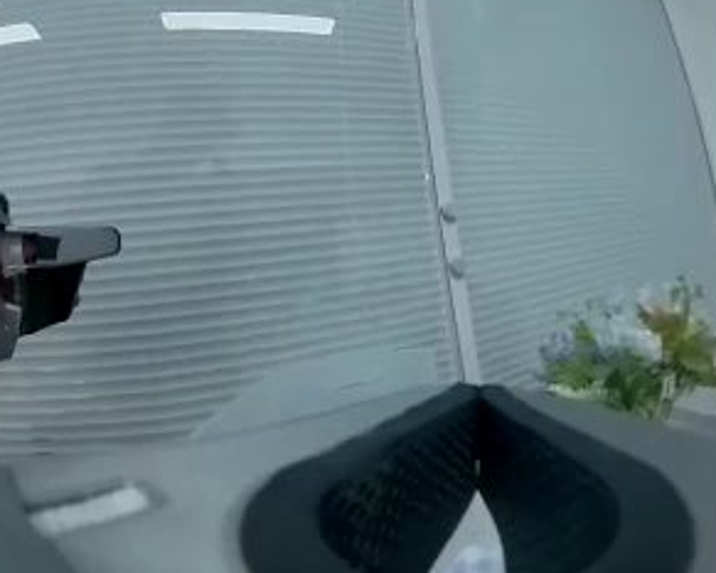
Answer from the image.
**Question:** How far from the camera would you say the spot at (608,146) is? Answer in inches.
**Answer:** approximately 30.9 in

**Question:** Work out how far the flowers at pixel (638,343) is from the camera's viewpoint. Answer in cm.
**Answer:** approximately 31.6 cm

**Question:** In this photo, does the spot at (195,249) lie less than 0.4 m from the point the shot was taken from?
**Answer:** no

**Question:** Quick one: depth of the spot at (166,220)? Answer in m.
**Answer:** approximately 0.625 m

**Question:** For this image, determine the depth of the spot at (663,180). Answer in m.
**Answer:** approximately 0.839 m

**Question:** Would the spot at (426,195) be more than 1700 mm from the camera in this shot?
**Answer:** no

